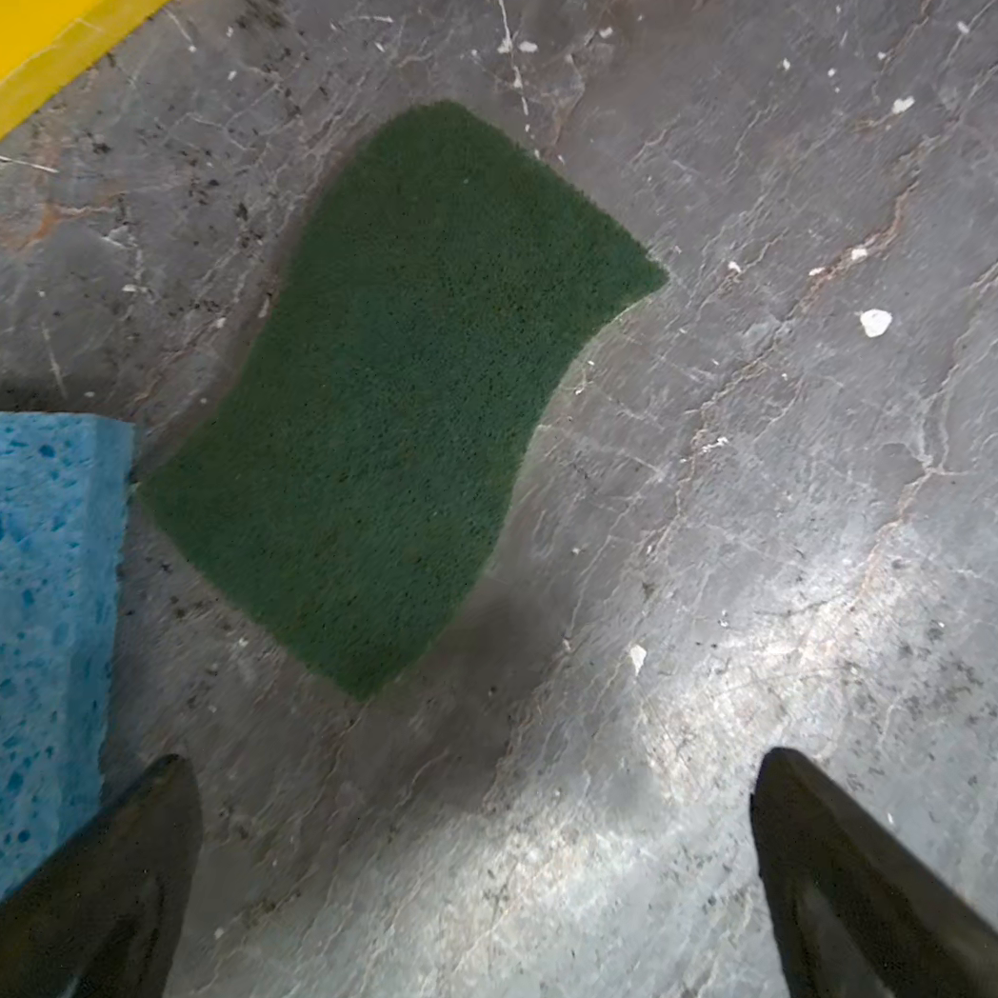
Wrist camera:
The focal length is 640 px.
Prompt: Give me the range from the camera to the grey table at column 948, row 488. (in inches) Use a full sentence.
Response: In this image, the depth of the grey table at column 948, row 488 is roughly 6.1 in.

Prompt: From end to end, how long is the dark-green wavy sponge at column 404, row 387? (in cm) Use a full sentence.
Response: Judging from the image, the dark-green wavy sponge at column 404, row 387 is about 11.1 cm long.

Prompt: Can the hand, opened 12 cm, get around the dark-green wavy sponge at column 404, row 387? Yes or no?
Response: Yes.

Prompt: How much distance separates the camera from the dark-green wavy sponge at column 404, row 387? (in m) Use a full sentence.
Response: The camera is separated from the dark-green wavy sponge at column 404, row 387 by 0.137 m.

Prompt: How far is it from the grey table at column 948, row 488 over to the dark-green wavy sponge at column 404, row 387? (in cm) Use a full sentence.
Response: The direct distance between the grey table at column 948, row 488 and the dark-green wavy sponge at column 404, row 387 works out to 13.3 cm.

